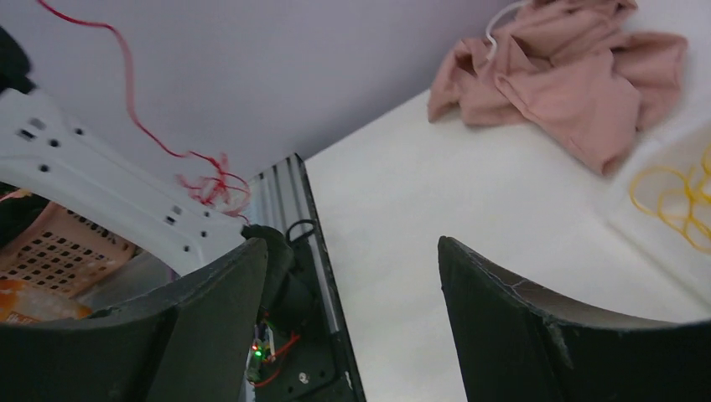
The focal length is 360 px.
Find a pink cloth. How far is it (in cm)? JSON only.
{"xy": [581, 77], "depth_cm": 42.0}
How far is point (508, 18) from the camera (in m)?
0.579
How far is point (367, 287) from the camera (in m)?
0.430
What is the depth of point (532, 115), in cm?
43.2
